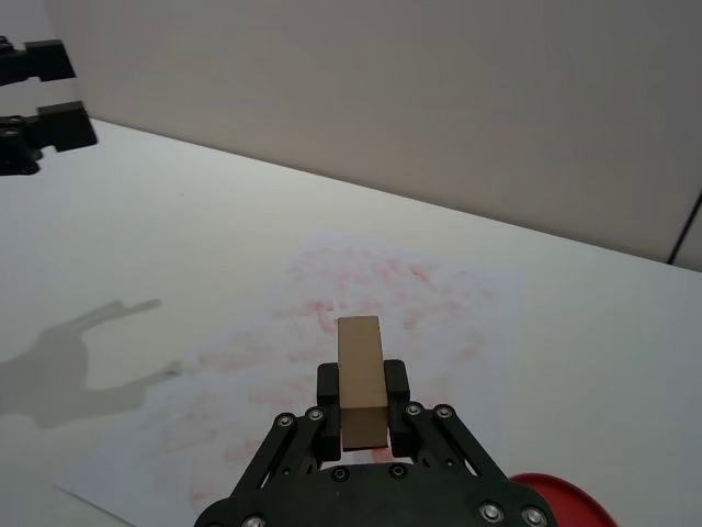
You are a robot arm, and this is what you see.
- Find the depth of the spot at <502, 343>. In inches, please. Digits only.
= 12.3
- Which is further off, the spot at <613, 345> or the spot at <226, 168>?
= spot at <226, 168>
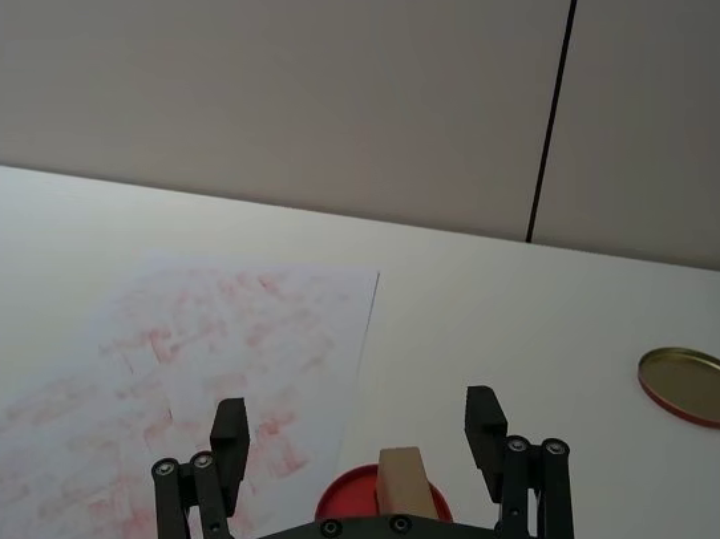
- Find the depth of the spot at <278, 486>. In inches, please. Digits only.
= 10.4
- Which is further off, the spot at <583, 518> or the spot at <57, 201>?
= spot at <57, 201>
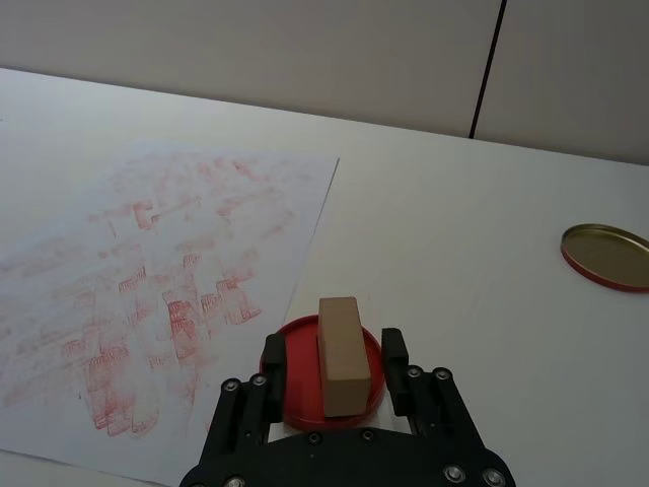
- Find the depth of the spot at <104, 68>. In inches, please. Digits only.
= 21.0
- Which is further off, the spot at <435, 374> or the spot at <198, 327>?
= spot at <198, 327>
